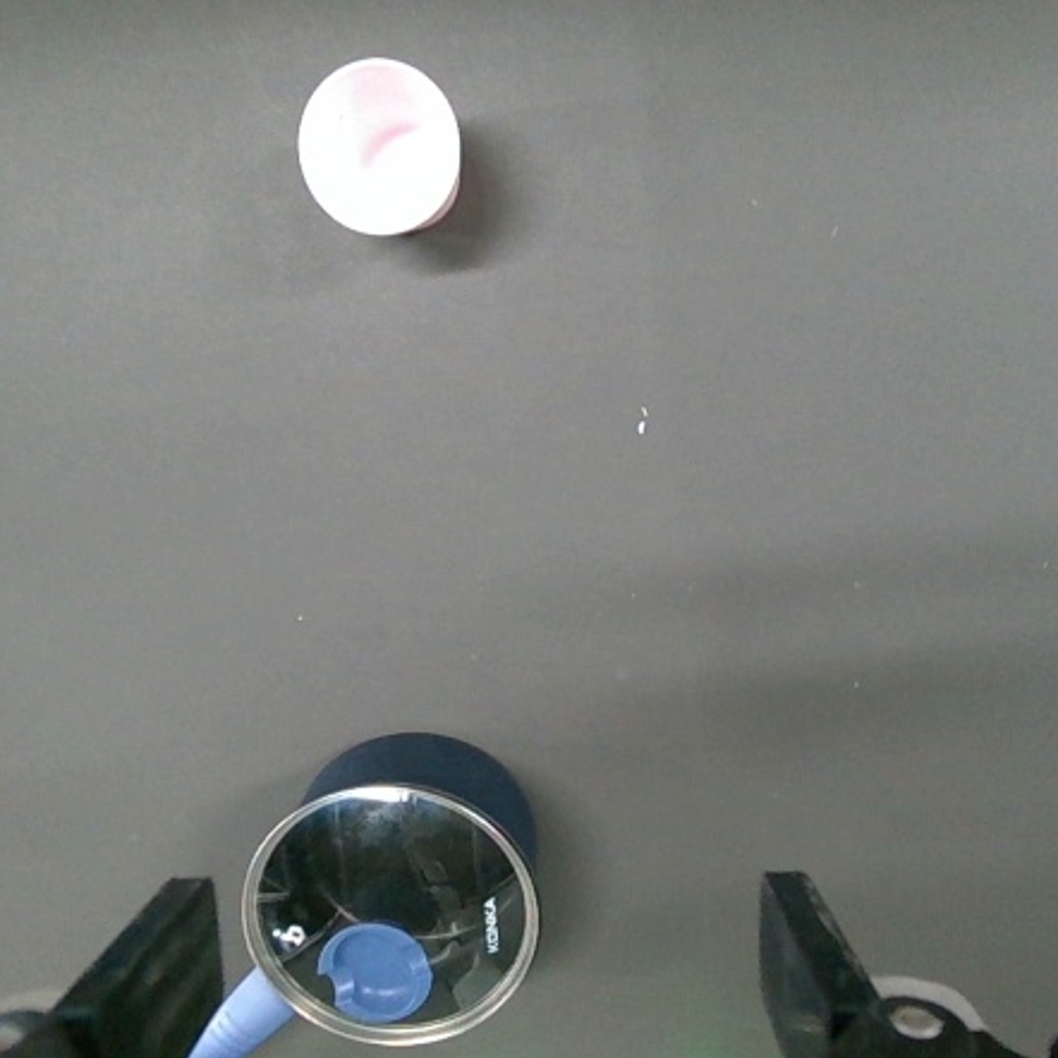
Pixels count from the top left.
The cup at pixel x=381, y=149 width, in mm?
~75 millimeters
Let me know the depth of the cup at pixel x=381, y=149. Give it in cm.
~44.8 centimeters
